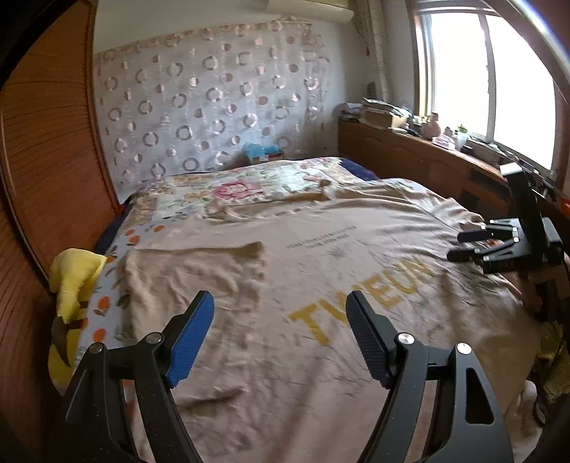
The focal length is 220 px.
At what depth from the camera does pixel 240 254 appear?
25.9 centimetres

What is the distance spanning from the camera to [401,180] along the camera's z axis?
1.509ft

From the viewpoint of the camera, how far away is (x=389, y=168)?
1556mm

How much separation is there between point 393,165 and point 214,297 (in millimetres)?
1742

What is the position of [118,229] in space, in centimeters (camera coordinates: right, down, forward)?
(-71.0, -4.4, 78.0)

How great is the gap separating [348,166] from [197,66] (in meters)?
1.49

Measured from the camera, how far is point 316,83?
1.69 m

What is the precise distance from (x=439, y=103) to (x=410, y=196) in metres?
1.83

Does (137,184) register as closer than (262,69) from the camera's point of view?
No

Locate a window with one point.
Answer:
[491,74]

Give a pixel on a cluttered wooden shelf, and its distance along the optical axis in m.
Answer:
(427, 150), 1.149 m

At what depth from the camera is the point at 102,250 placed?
64.0 cm

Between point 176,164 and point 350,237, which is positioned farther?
point 176,164

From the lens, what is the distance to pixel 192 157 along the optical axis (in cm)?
177.3

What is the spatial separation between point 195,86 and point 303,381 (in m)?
2.03

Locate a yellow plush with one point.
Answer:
[72, 281]

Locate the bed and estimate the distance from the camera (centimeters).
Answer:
(228, 188), 109.8 centimeters

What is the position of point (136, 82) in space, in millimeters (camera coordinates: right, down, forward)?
(-1194, -1315, 1194)

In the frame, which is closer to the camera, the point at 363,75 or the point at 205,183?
the point at 205,183

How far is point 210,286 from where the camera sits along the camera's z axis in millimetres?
219

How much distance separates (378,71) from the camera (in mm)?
1508

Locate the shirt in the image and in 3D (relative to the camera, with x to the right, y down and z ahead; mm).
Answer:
[285, 270], at (7, 34, 239)

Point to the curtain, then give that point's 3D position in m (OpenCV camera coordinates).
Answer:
(213, 95), at (-0.558, -1.222, 1.527)
